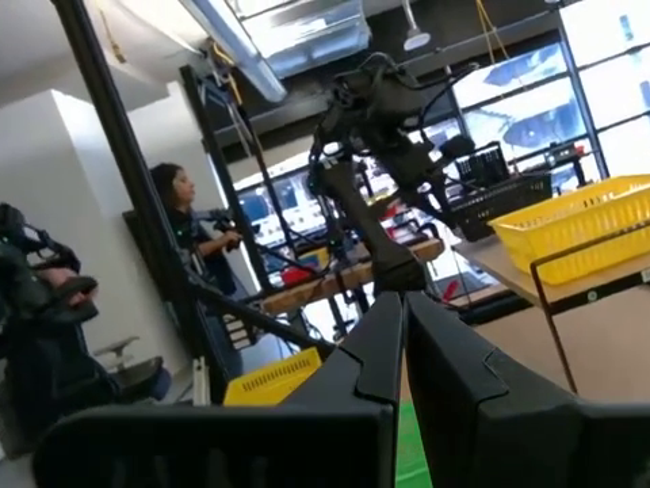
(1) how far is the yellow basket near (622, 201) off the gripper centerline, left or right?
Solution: Looks like 7.4 in to the right.
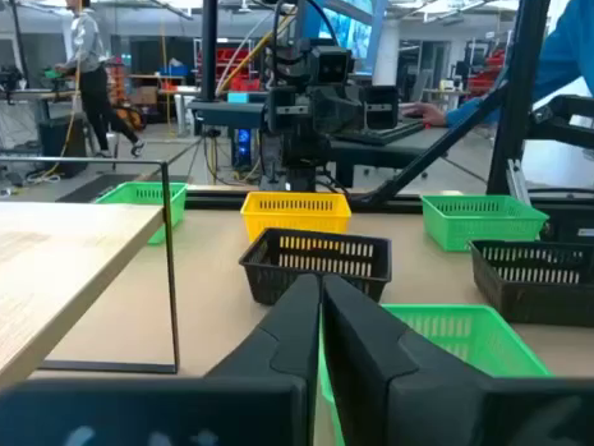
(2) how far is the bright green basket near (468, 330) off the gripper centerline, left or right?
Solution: Looks like 6.9 in to the right.
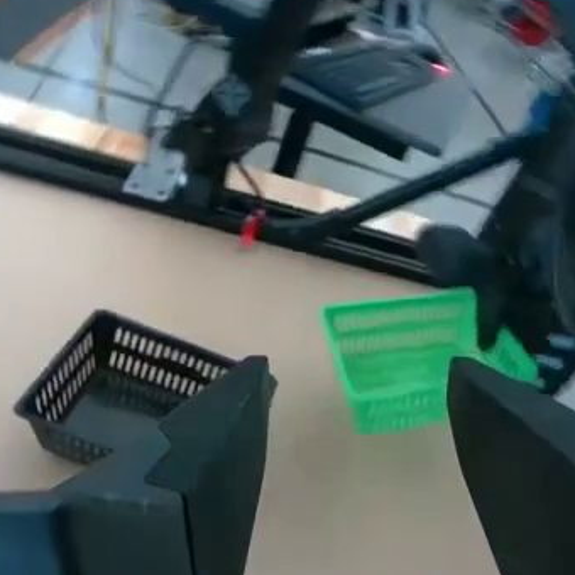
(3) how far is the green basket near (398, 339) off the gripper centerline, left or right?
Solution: Looks like 2.4 in to the right.
